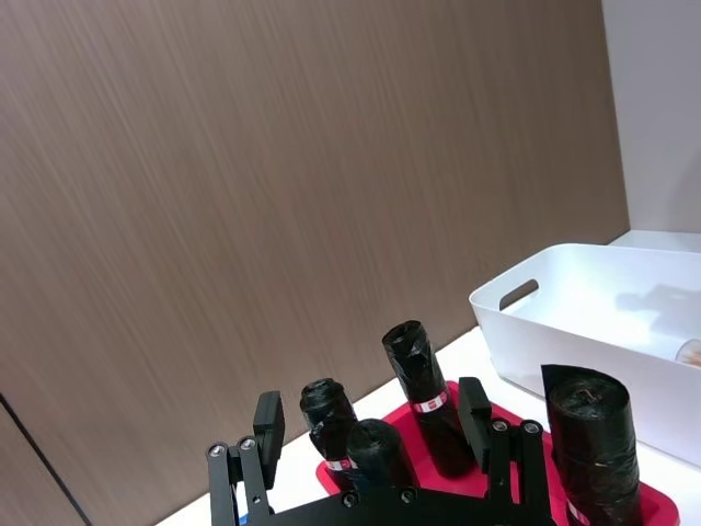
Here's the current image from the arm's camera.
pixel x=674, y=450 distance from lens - 37.7 cm
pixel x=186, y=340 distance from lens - 50.4 cm
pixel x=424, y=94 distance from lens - 60.6 cm
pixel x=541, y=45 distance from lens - 68.5 cm
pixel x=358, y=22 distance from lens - 55.0 cm
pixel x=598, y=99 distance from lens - 75.3 cm
